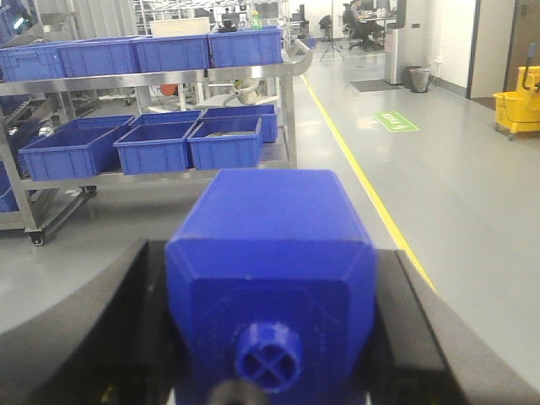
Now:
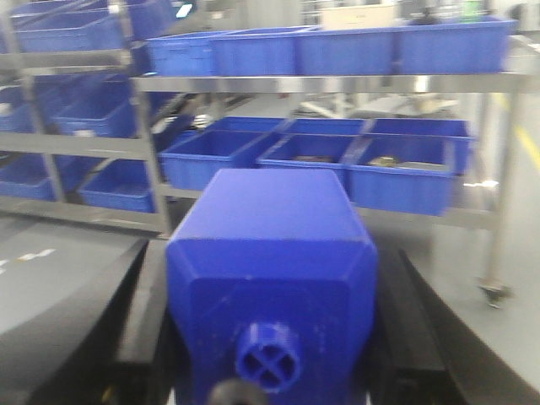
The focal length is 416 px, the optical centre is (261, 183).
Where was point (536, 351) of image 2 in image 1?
[451, 304]
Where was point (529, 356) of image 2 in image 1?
hidden
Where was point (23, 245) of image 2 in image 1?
out of view
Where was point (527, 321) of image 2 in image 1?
[444, 281]
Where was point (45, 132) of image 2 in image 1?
out of view
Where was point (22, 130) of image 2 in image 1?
out of view
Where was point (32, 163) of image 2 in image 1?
out of view
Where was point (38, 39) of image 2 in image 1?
out of view
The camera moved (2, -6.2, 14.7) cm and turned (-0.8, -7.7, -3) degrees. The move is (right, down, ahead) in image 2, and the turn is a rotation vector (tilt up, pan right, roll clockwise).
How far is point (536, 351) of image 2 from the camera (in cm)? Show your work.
Match in image 1: (451, 304)
Lens distortion: small
Without the rotation = (451, 304) rotated by (0.8, 7.7, 3) degrees = (515, 318)
Parallax in y = 318 - 351 = -33 px
Pixels from centre = 318 - 183 = 135 px
Depth = (focal length × move down - pixels from centre × move ahead) / parallax = (416 × (-6.2) - 135 × 14.7) / (-33) = (-2579.2 - 1984.5) / (-33) = -4563.7 / (-33) = 138.3 cm
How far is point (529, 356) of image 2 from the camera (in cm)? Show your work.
Match in image 1: hidden, so can't triangulate
Depth by eye ≈ 137.2 cm
